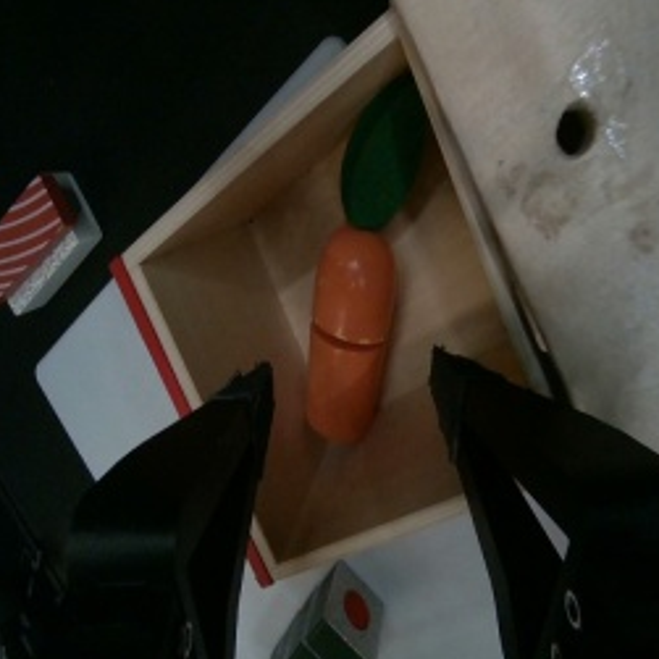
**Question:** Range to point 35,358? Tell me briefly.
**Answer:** Close to 28.5 centimetres.

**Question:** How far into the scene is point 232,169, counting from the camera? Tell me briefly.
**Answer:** Estimated at 14.1 centimetres.

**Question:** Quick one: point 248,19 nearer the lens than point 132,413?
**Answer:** Yes.

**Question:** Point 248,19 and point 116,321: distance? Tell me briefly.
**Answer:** Close to 15.5 centimetres.

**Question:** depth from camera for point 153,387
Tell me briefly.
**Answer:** The camera is 25.8 centimetres from point 153,387.

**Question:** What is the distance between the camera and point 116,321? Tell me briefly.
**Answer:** Roughly 25.7 centimetres from the viewpoint.

